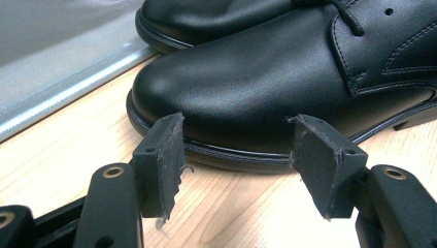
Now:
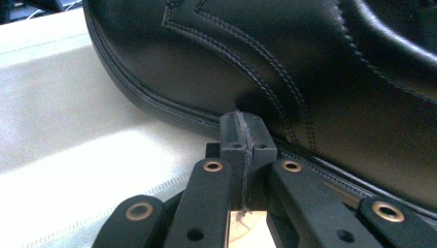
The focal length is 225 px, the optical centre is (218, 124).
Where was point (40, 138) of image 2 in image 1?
out of view
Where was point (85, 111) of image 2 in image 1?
out of view
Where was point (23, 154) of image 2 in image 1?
out of view
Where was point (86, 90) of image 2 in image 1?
out of view
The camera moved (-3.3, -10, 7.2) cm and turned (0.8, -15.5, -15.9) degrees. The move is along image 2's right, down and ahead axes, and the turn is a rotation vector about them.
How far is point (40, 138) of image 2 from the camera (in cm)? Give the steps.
Match in image 1: out of view, so can't triangulate
Estimated depth ≈ 17.8 cm
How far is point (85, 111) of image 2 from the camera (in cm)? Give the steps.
Match in image 1: out of view, so can't triangulate
Estimated depth ≈ 19.3 cm
